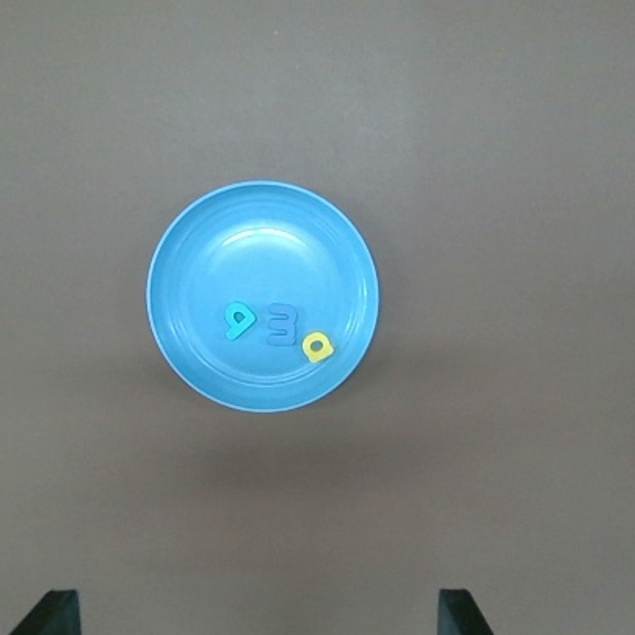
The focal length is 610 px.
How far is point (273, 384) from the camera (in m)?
0.547
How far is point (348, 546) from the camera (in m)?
0.600
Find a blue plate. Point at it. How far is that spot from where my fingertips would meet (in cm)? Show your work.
Where the fingertips would meet: pixel (261, 603), depth ≈ 16.4 cm
Blue plate: pixel (261, 273), depth ≈ 53.2 cm
Ahead = object depth - fingertip depth = 53.2 - 16.4 = 36.8 cm
Right of the fingertips ≈ -2.3 cm
Down from the fingertips ≈ -15.0 cm
Distance = √(ahead² + right² + down²) = √(36.8² + (-2.3)² + (-15.0)²) = 39.8 cm
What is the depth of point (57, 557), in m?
0.602
